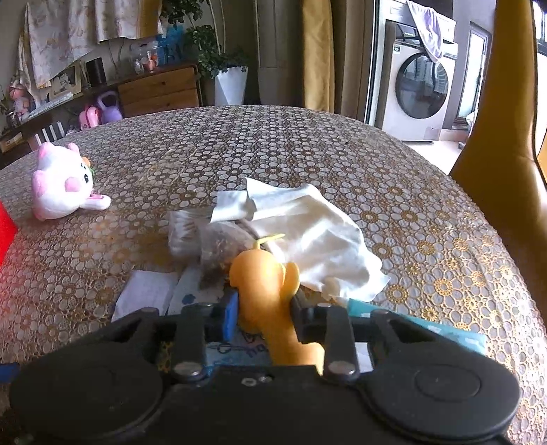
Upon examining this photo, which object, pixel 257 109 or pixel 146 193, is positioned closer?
pixel 146 193

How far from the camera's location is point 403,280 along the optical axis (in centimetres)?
20.0

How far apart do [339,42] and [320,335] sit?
1535 mm

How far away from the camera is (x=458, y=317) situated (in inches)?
6.54

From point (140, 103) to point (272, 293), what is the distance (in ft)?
5.544

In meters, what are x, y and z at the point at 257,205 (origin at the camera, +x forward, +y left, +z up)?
(0.194, 0.012, 0.013)

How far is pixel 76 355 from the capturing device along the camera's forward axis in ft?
0.163

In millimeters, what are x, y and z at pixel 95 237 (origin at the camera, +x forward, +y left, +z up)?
(243, 198, -15)

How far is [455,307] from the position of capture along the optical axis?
0.174 metres

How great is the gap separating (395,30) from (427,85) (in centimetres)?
45.4

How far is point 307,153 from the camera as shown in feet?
1.191

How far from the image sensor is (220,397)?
0.047m

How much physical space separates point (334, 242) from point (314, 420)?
0.176m

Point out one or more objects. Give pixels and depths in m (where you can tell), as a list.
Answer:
- yellow chair (509,134)
- clear plastic bag (209,239)
- yellow rubber toy (261,274): 0.130 m

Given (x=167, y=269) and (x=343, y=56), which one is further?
(x=343, y=56)

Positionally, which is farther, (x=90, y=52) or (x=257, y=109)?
(x=90, y=52)

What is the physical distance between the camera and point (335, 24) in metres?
1.107

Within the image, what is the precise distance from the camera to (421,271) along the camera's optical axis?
205mm
